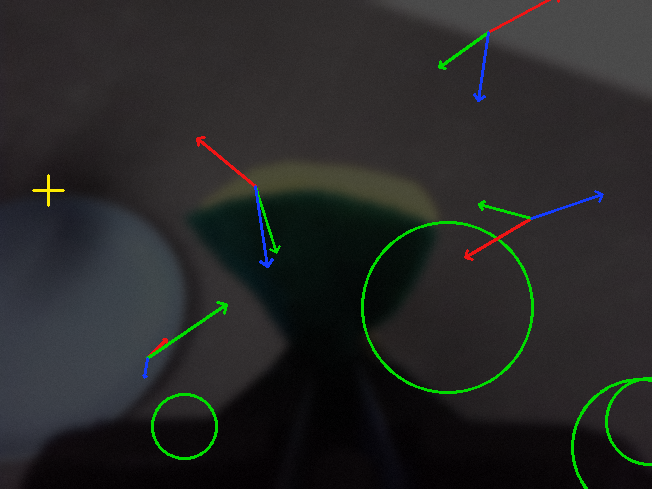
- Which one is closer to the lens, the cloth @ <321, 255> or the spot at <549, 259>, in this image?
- The nearer one is the cloth @ <321, 255>.
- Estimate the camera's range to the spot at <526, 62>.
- The depth is 25.0 inches.
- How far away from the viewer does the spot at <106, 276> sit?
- That's 14.8 inches.
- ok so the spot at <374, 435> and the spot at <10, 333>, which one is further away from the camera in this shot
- I think the spot at <10, 333>.
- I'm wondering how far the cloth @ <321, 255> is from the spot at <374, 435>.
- Approximately 1.5 inches.
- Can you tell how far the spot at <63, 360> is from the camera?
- Estimated at 13.3 inches.
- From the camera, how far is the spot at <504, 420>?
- Maybe 14.9 inches.
